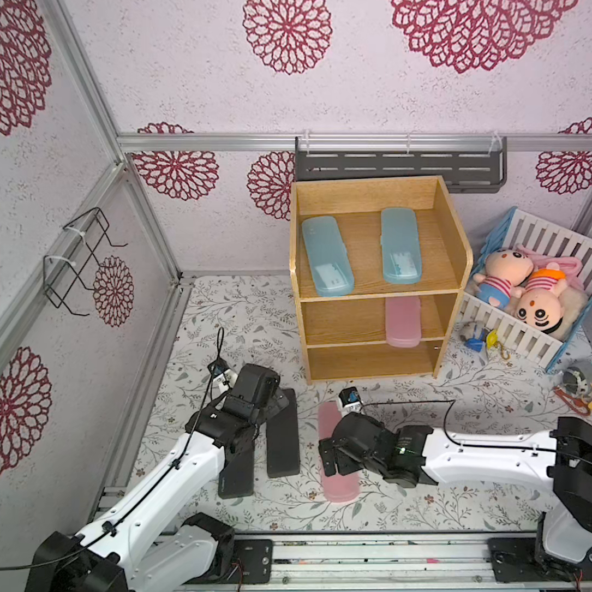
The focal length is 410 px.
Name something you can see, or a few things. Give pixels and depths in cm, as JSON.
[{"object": "small blue yellow toy", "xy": [488, 338], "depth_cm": 104.0}, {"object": "aluminium base rail", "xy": [336, 563], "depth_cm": 77.0}, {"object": "pink plush pig doll", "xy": [506, 269], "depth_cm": 105.0}, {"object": "orange plush doll black hair", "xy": [545, 303], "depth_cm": 98.5}, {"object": "small toys pile yellow grey", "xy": [581, 395], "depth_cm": 96.4}, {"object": "wooden three-tier shelf", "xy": [345, 339], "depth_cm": 87.7}]
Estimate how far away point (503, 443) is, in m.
0.514
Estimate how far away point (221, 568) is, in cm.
66.5
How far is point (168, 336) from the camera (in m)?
1.122
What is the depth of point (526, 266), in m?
1.045
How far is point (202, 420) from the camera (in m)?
0.587
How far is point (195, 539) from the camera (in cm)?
61.7
